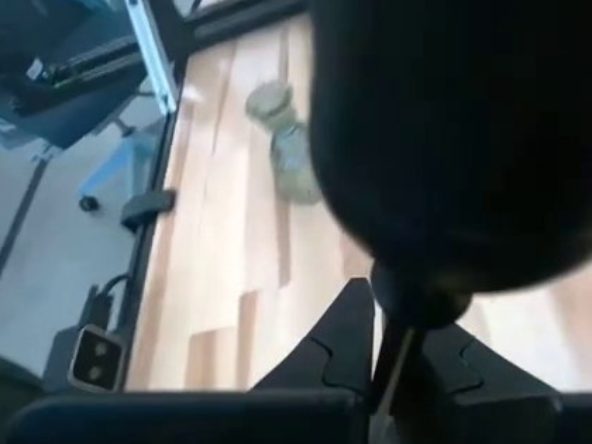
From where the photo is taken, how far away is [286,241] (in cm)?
38.3

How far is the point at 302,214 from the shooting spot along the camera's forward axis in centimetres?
39.2

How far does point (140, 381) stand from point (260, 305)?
110mm

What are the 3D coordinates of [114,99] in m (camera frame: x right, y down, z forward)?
(-0.538, -0.367, 1.410)

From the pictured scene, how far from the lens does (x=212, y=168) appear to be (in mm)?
474

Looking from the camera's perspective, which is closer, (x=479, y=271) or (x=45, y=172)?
(x=479, y=271)

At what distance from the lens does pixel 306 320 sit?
0.335 metres

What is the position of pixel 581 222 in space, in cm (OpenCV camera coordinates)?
(3.2, 0.0, 4.9)

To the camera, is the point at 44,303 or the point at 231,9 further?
the point at 44,303

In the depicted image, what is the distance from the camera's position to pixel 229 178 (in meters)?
0.455

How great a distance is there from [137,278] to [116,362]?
0.281ft

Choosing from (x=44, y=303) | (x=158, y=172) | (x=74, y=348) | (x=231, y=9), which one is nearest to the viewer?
(x=74, y=348)

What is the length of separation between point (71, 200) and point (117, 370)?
1.885 m

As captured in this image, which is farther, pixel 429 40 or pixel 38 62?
pixel 38 62

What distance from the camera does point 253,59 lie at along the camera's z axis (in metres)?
0.557

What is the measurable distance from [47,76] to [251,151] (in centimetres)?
39.8

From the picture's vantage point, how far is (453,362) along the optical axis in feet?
0.207

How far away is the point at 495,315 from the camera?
28.2cm

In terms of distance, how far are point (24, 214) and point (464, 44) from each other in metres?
2.410

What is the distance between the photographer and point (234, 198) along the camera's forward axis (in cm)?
43.7

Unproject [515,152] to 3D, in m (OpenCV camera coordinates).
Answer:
(0.022, -0.007, 0.044)

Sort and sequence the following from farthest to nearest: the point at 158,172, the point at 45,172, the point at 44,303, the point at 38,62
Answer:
the point at 45,172 → the point at 44,303 → the point at 38,62 → the point at 158,172

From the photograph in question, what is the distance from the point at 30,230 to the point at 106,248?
19.62 inches
